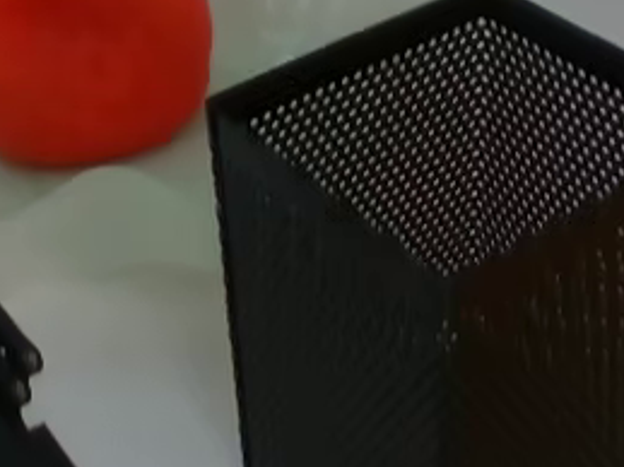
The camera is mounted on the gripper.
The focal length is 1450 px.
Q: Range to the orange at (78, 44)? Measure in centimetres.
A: I'd say 43.0 centimetres.
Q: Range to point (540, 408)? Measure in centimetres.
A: I'd say 27.1 centimetres.
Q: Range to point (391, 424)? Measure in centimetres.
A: I'd say 27.1 centimetres.
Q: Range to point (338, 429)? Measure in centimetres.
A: I'd say 29.1 centimetres.
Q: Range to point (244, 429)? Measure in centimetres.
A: I'd say 33.2 centimetres.
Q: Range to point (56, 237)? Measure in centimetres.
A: I'd say 37.8 centimetres.
